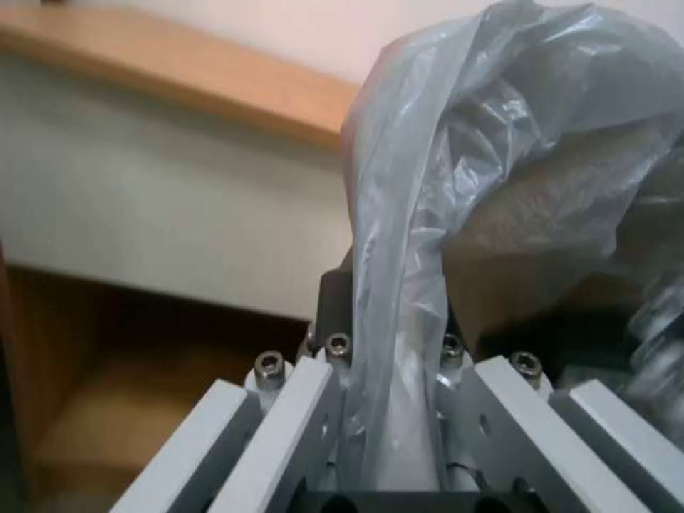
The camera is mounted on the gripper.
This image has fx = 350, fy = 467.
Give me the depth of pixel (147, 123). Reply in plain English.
Along the camera's viewing axis, pixel (147, 123) is 27.6 cm out.

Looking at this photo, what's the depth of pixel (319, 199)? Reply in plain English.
Pixel (319, 199) sits 31.9 cm from the camera.

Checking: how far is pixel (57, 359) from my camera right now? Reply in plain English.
The distance between the camera and pixel (57, 359) comes out to 42.6 cm.

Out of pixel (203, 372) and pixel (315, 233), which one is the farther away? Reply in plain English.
Seen from the camera, of pixel (203, 372) and pixel (315, 233) the further one is pixel (203, 372).

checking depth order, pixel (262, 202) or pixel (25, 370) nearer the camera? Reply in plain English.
From the camera's viewpoint, the closer of pixel (262, 202) and pixel (25, 370) is pixel (262, 202).

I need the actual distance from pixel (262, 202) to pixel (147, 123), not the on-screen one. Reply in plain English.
The real-world distance between pixel (262, 202) and pixel (147, 123) is approximately 10.2 cm.

